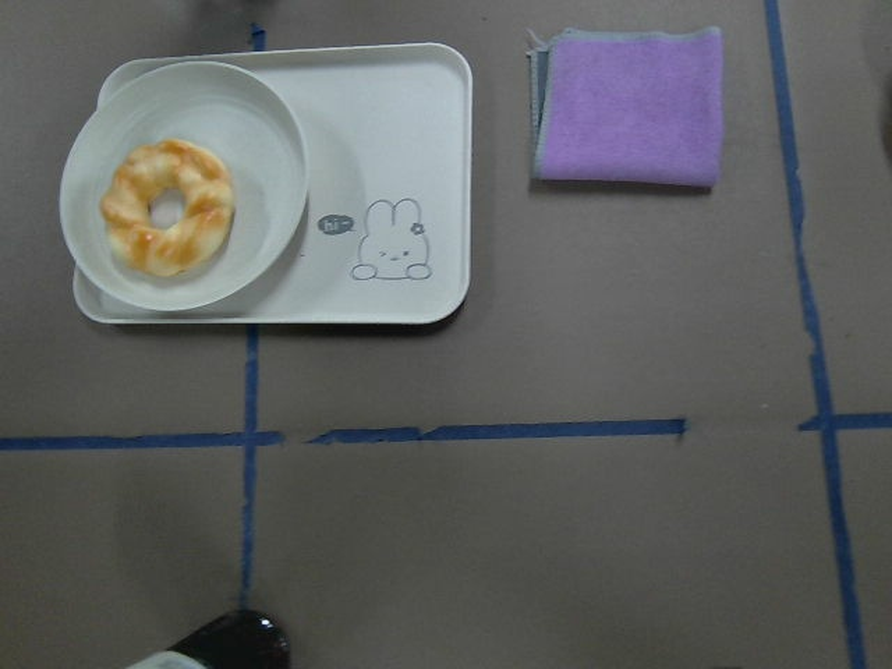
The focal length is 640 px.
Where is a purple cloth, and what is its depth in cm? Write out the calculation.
Pixel: (627, 105)
Endpoints: (531, 108), (722, 108)
Size in the image = 722 − 531 = 191 px
Physical size ≈ 13.4 cm
Depth = focal length × physical size / size in the image = 640 × 13.4 / 191 = 44.9 cm
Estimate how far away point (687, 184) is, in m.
0.453
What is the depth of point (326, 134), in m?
0.504
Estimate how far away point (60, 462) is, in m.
0.486
